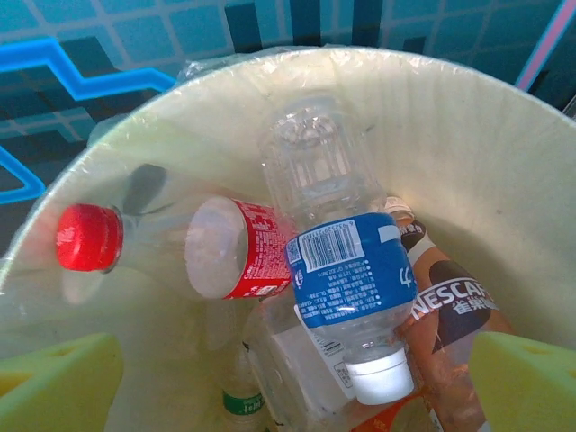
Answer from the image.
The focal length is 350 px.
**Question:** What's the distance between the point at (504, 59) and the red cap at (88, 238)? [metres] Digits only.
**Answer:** 0.328

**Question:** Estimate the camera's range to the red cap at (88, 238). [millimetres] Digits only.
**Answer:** 154

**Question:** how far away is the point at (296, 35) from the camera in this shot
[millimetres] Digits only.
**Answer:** 249

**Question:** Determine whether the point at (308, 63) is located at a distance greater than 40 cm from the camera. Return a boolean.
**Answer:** false

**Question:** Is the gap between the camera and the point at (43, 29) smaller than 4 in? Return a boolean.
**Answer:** false

